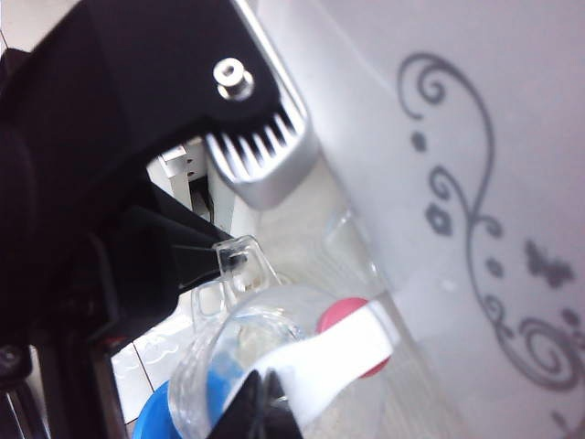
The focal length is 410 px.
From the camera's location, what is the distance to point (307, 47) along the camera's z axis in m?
0.08

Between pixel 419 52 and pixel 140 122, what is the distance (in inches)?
1.94

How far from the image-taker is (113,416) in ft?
0.36

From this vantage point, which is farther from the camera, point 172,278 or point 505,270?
point 172,278

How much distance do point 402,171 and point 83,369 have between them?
97 mm

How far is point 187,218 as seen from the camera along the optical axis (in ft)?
0.55

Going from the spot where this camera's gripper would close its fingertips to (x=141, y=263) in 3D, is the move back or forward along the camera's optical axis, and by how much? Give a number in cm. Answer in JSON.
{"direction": "forward", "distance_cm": 2.3}

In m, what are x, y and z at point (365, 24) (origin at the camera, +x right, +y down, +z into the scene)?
(0.010, -0.030, 0.064)

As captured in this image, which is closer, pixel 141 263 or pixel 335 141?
pixel 335 141

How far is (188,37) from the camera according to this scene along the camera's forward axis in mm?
77

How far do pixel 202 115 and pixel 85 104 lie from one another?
28 mm

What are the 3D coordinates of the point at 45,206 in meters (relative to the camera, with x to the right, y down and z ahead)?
(-0.055, -0.003, 0.092)

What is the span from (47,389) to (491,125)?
118mm

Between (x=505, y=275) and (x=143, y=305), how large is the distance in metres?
0.09

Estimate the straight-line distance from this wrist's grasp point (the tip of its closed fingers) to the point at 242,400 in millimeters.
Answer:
12

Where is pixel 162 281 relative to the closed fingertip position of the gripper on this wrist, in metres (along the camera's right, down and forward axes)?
(-0.031, -0.019, 0.026)

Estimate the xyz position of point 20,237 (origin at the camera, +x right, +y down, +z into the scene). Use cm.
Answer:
(-6.3, 0.4, 9.5)

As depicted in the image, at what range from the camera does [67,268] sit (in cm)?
11.3

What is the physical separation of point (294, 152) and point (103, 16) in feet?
0.15

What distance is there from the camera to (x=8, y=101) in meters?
0.10

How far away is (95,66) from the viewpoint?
8.3cm

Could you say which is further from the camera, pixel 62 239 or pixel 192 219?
pixel 192 219

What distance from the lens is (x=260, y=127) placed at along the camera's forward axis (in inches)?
3.17

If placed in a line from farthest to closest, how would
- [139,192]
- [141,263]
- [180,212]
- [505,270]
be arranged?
1. [180,212]
2. [139,192]
3. [141,263]
4. [505,270]

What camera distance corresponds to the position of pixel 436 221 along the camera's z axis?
7.1cm

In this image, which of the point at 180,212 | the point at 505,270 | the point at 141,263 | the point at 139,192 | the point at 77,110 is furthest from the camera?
the point at 180,212

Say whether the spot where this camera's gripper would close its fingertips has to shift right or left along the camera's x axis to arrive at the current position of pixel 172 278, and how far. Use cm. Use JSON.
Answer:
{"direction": "left", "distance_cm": 2.8}
